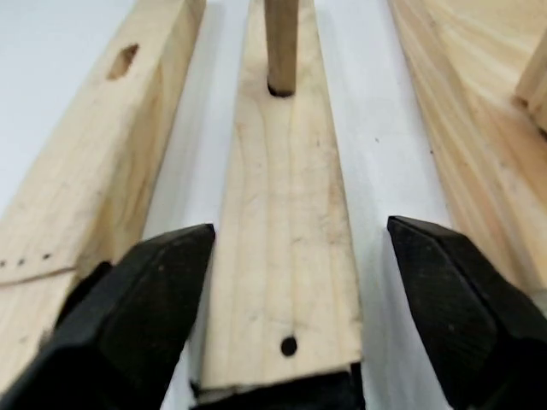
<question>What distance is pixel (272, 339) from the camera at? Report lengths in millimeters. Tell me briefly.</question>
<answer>Relative to the camera, pixel (272, 339) sits at a depth of 69 millimeters.</answer>
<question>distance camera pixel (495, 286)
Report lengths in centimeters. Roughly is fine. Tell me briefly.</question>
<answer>From where the picture was taken, pixel (495, 286) is about 6 centimeters away.</answer>
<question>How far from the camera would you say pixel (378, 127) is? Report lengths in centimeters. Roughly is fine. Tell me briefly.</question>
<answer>Measured from the camera, pixel (378, 127) is 13 centimeters away.</answer>
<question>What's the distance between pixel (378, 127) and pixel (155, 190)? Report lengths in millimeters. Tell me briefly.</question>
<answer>The vector from pixel (378, 127) to pixel (155, 190) has a length of 116 millimeters.</answer>
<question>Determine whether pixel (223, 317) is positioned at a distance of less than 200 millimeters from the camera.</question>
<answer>Yes.</answer>
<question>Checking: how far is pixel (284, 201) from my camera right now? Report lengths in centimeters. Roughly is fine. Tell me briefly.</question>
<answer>The depth of pixel (284, 201) is 9 centimeters.</answer>
